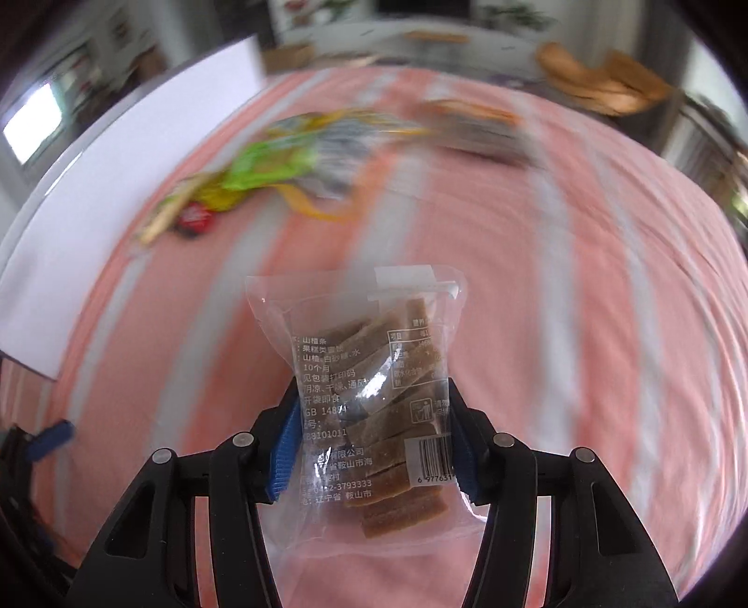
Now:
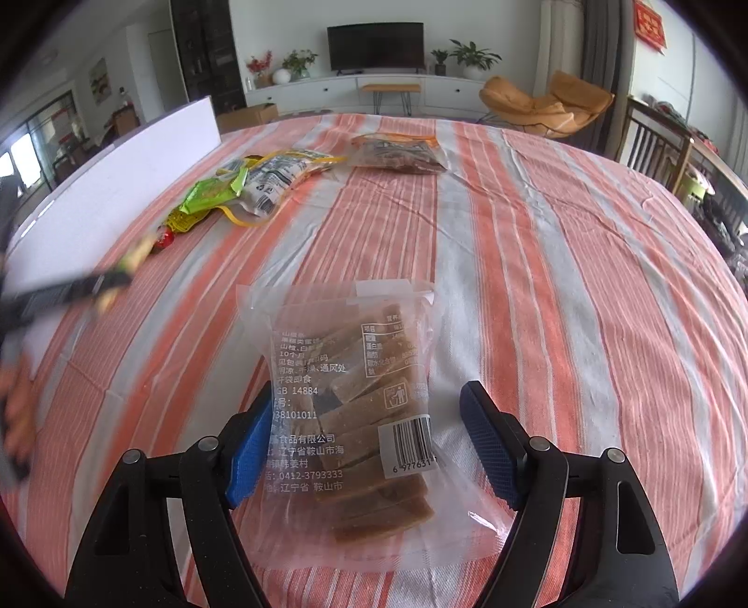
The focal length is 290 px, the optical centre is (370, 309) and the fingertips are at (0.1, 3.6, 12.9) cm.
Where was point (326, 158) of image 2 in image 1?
[401, 128]
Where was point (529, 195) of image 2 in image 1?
[618, 213]
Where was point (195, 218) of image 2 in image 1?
[242, 195]
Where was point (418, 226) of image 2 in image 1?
[516, 239]
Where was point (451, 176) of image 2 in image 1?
[542, 173]
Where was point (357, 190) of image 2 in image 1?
[445, 178]
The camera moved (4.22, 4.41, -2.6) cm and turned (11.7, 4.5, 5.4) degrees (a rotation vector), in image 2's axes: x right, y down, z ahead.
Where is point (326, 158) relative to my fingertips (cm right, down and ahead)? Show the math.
Same point in image 1: (401, 128)
Lens distortion: too large to triangulate
Estimated depth ≈ 25.2 cm
Right of the camera ≈ -4.3 cm
Down from the camera ≈ -14.7 cm
Offset = (right, down, depth) - fingertips = (-4.3, -14.7, 25.2) - (0.1, 3.6, 12.9) = (-4.4, -18.3, 12.3) cm
Between the fingers? no
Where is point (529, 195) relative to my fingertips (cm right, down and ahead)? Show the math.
Same point in image 1: (618, 213)
Lens distortion: too large to triangulate
Estimated depth ≈ 22.8 cm
Right of the camera ≈ 15.0 cm
Down from the camera ≈ -10.8 cm
Offset = (right, down, depth) - fingertips = (15.0, -10.8, 22.8) - (0.1, 3.6, 12.9) = (14.9, -14.4, 9.9) cm
Between the fingers? no
